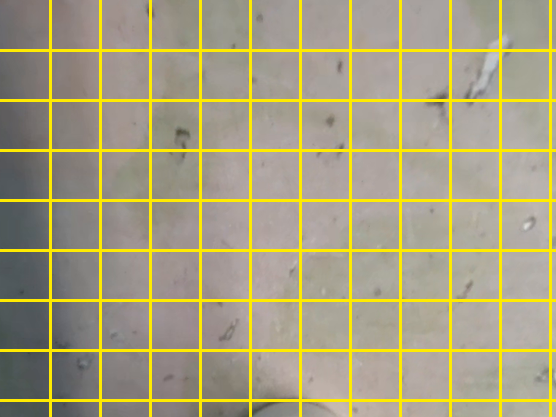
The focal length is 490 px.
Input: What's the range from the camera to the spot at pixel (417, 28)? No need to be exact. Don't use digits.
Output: Nine centimetres.
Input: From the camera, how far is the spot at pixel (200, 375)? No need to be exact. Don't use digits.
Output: Ten centimetres.
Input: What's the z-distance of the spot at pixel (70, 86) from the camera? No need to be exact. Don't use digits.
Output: Ten centimetres.
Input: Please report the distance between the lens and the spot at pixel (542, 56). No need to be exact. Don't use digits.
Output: Nine centimetres.
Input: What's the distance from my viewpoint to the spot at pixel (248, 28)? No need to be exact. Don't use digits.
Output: Nine centimetres.
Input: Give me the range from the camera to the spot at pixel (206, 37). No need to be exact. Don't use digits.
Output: Nine centimetres.
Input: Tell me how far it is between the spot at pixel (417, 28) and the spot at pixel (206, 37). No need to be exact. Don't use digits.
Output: Four centimetres.
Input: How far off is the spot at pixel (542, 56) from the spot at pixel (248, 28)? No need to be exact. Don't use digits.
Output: Five centimetres.
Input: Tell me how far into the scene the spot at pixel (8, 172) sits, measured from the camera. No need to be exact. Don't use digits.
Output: Ten centimetres.
